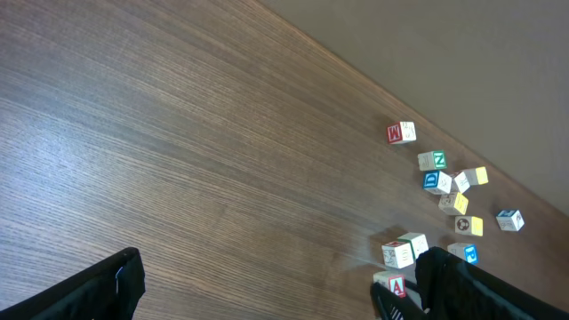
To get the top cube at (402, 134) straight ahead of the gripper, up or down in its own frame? down
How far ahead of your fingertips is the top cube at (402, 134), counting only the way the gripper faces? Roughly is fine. 0.35 metres
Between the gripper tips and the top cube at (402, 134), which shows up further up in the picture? the top cube at (402, 134)
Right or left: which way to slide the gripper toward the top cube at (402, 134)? right
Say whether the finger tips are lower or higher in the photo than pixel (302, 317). higher
